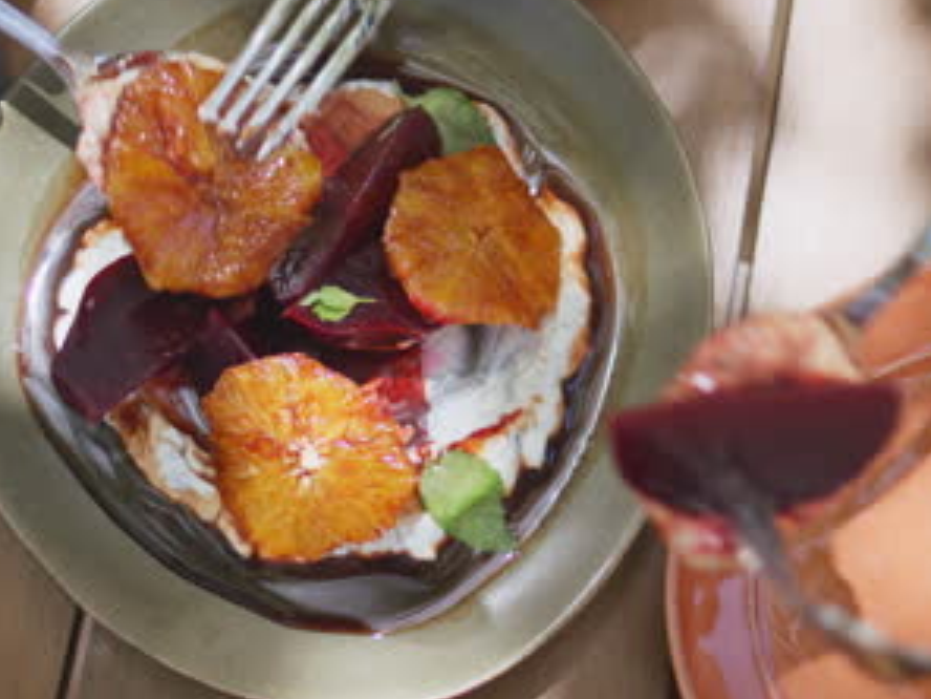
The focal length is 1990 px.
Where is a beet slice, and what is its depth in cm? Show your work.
Pixel: (753, 445)
Edges: (621, 467), (897, 417)
Apparent size = sqrt((897 - 621)^2 + (467 - 417)^2) = 280 px
Physical size ≈ 6.5 cm
Distance = focal length * physical size / apparent size = 1990 * 6.5 / 280 = 46.2 cm
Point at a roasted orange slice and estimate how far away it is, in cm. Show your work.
Pixel: (199, 187)
Edges: (124, 89), (265, 275)
Apparent size = sqrt((265 - 124)^2 + (275 - 89)^2) = 233 px
Physical size ≈ 6.9 cm
Distance = focal length * physical size / apparent size = 1990 * 6.9 / 233 = 58.9 cm
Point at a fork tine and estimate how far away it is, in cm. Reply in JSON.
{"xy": [275, 58], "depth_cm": 57.5}
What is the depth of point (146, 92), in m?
0.58
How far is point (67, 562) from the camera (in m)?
0.58
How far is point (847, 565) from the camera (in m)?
0.58
